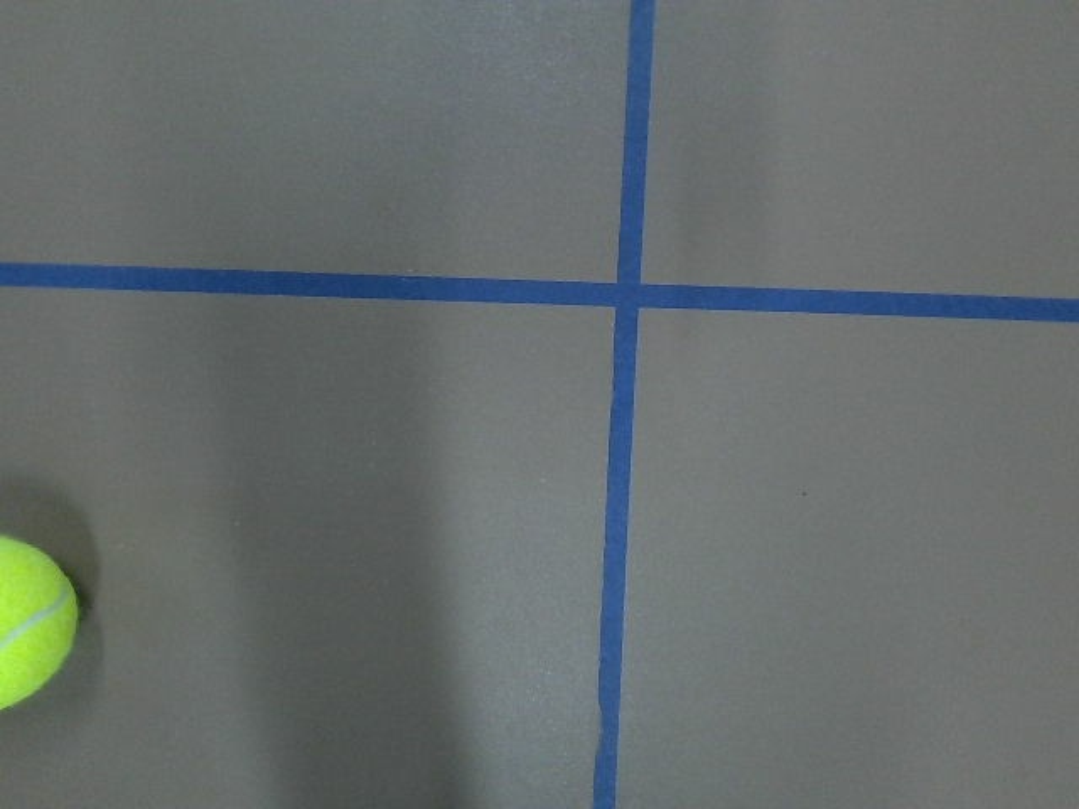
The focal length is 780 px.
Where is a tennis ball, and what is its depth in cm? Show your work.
Position in the image: (39, 610)
Edges: (38, 551), (38, 690)
Size in pixels = 690 - 551 = 139 px
Actual size ≈ 5.4 cm
Distance from the camera = focal length · actual size / size in pixels = 780 · 5.4 / 139 = 30.3 cm
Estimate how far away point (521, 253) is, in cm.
33.3
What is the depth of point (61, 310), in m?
0.332
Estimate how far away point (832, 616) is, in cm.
34.8
